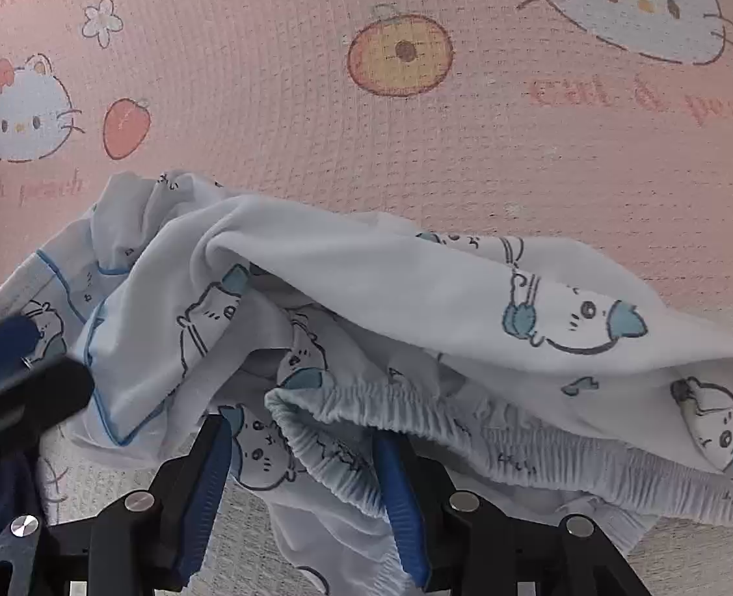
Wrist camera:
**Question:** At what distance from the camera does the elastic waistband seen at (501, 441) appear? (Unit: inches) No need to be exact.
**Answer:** 4

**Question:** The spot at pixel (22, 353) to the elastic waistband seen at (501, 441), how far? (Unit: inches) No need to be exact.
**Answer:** 7

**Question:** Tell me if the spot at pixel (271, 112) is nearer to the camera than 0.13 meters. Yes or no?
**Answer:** no

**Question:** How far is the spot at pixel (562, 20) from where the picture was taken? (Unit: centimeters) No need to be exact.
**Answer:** 19

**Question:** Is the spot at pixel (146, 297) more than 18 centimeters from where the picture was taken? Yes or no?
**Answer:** no

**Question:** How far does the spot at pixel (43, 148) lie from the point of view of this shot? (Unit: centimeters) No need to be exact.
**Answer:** 32

